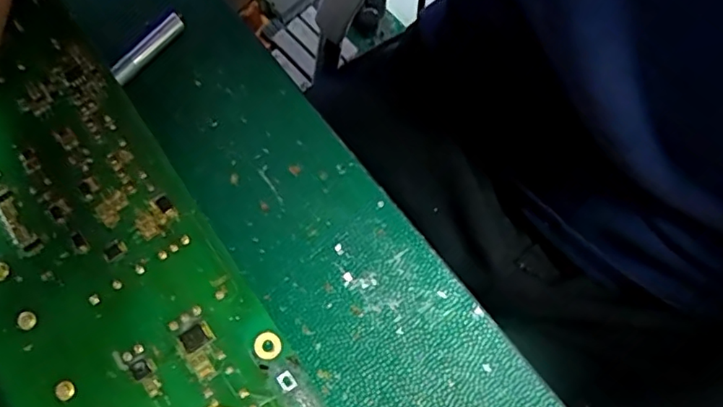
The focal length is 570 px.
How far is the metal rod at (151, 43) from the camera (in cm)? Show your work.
Opposite edges: (115, 80), (181, 17)
True span: about 3.7 cm
Span in pixels = sqrt((181 - 115)^2 + (80 - 17)^2) = 91 px
Distance from the camera = focal length * true span / span in pixels = 570 * 3.7 / 91 = 23.2 cm
